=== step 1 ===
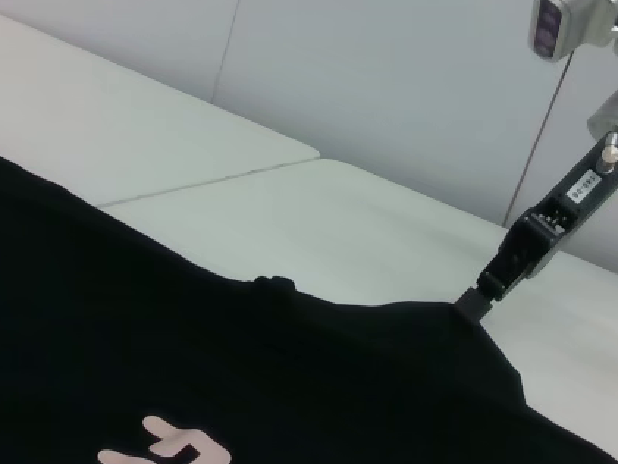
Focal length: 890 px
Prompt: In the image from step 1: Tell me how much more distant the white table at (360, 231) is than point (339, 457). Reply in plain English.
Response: Behind point (339, 457), at a greater camera distance, sits the white table at (360, 231), by 13.5 in.

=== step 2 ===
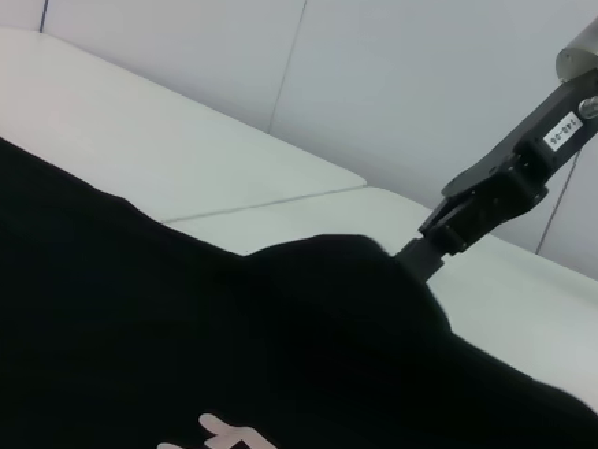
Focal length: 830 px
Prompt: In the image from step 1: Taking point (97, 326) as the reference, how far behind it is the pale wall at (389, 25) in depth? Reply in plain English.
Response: Along the optical axis, the pale wall at (389, 25) lies beyond point (97, 326) by 19.1 in.

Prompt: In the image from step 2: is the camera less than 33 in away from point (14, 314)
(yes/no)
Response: Yes

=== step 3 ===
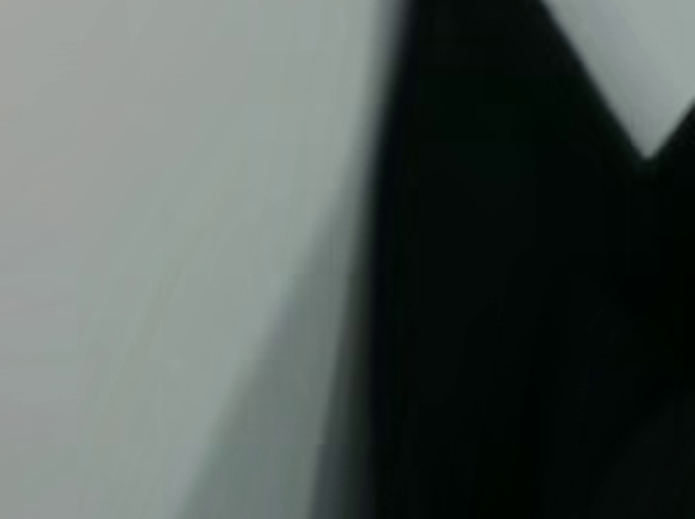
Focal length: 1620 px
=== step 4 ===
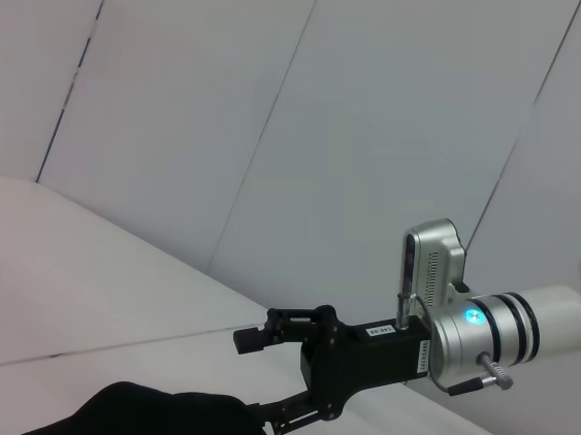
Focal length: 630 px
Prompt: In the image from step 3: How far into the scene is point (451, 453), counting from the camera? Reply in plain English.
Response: As far as I can tell, point (451, 453) is 8.7 in from the camera.

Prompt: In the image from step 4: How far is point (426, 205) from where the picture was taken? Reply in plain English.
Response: Looking through the camera, point (426, 205) is about 36.0 in away.

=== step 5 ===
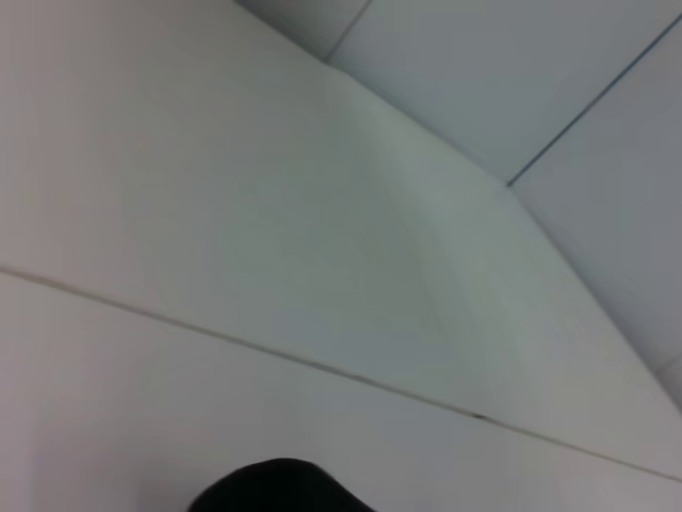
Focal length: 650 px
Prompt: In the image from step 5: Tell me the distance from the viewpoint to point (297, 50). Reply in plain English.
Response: From where the picture was taken, point (297, 50) is about 30.6 in away.

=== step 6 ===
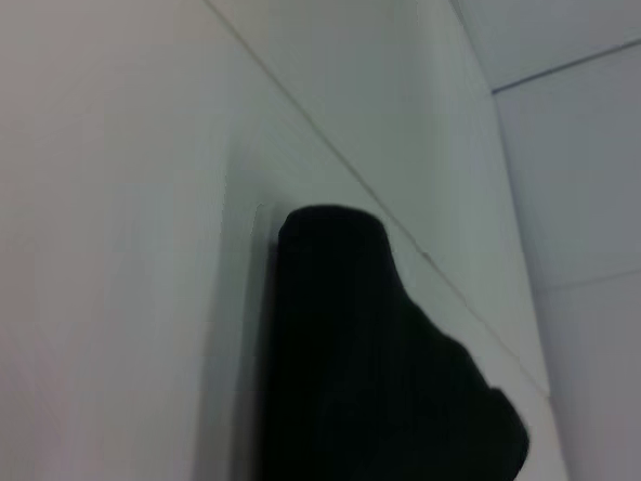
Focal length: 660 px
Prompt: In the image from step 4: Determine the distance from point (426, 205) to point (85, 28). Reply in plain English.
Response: A straight line from point (426, 205) to point (85, 28) would be 25.9 in long.

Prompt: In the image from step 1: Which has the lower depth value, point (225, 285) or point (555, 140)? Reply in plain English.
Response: For point (225, 285) versus point (555, 140), closer to the camera is point (225, 285).

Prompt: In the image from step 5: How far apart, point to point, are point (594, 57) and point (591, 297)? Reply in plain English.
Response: The segment joining point (594, 57) and point (591, 297) has a length of 13.2 in.

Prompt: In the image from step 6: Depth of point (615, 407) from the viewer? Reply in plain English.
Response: Point (615, 407) is at a depth of 35.3 in.

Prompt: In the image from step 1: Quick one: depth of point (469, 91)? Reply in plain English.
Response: The distance between the lens and point (469, 91) is 36.9 in.

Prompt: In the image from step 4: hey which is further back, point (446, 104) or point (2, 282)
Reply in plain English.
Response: Between point (2, 282) and point (446, 104), the one that lies farther from the camera is point (446, 104).

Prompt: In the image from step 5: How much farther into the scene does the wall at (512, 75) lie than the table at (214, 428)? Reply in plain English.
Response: Relative to the camera, the wall at (512, 75) is deeper than the table at (214, 428) by 25.4 in.

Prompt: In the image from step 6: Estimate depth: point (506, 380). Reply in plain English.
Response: The scene depth at point (506, 380) is 27.8 in.

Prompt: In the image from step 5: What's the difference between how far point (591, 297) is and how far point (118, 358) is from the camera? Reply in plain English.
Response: The distance from the camera to point (591, 297) exceeds that to point (118, 358) by 24.2 in.

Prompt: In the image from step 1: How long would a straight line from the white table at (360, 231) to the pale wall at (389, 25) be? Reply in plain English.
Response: A straight line from the white table at (360, 231) to the pale wall at (389, 25) would be 11.5 in long.

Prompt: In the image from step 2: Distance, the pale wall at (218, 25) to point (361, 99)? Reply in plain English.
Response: The actual distance between the pale wall at (218, 25) and point (361, 99) is close to 8.6 in.

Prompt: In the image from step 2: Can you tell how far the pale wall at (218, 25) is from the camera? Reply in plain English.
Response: Looking through the camera, the pale wall at (218, 25) is about 42.5 in away.

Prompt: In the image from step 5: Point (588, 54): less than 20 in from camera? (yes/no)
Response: No

